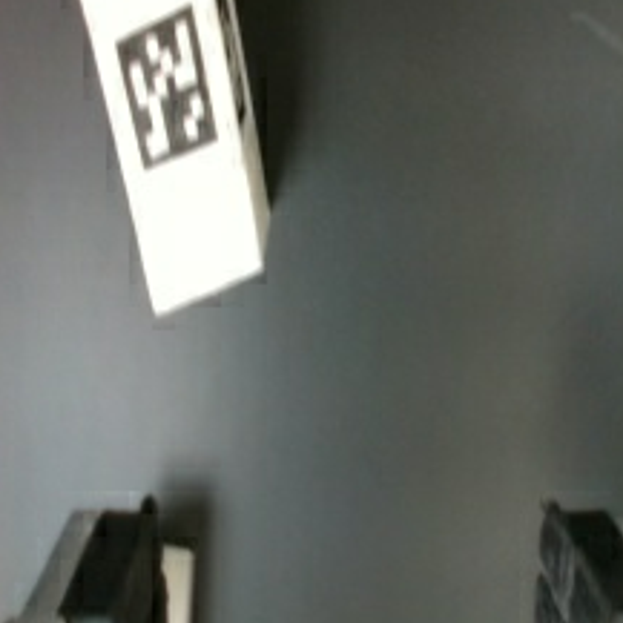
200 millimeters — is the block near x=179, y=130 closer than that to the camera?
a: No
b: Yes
b: Yes
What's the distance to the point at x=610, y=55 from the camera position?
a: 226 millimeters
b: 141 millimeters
b: 141 millimeters
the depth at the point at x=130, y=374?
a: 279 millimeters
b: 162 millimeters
b: 162 millimeters
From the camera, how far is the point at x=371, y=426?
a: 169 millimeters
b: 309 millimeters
a: 169 millimeters
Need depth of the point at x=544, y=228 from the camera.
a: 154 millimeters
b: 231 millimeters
a: 154 millimeters
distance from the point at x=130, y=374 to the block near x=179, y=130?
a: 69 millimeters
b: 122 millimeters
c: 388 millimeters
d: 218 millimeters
a: 69 millimeters
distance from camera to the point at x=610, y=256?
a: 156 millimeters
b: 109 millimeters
a: 156 millimeters
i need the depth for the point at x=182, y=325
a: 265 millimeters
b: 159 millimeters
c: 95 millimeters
b: 159 millimeters
